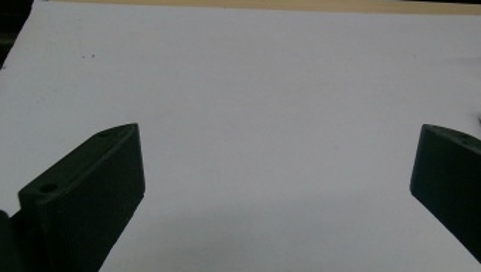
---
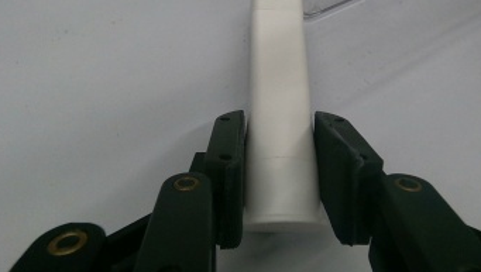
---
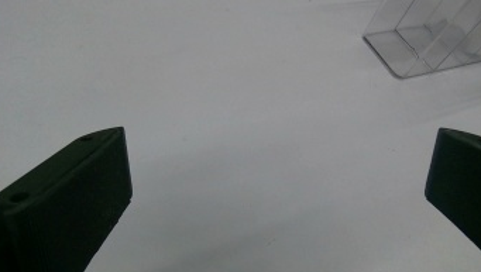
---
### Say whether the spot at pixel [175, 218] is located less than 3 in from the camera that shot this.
no

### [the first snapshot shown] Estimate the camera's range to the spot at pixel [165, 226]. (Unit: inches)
6.9 in

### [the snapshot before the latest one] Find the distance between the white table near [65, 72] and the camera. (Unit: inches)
4.8 in

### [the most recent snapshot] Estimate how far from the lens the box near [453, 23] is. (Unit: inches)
8.4 in

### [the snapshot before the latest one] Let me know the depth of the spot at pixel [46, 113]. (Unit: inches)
4.5 in

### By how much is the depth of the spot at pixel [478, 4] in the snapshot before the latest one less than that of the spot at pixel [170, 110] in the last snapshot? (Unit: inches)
2.0 in

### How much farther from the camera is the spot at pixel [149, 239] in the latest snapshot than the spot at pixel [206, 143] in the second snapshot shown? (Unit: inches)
1.5 in

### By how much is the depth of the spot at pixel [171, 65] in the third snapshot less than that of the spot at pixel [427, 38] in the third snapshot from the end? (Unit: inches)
6.8 in

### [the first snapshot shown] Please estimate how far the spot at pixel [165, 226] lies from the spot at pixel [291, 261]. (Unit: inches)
2.9 in

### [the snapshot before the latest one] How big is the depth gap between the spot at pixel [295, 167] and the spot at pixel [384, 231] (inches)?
0.8 in

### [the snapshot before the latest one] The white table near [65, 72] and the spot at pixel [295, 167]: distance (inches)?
3.8 in

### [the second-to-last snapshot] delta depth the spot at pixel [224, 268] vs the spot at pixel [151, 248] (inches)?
1.9 in

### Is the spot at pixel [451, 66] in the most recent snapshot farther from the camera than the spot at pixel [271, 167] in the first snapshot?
yes

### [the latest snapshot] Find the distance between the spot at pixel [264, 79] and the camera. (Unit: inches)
9.0 in

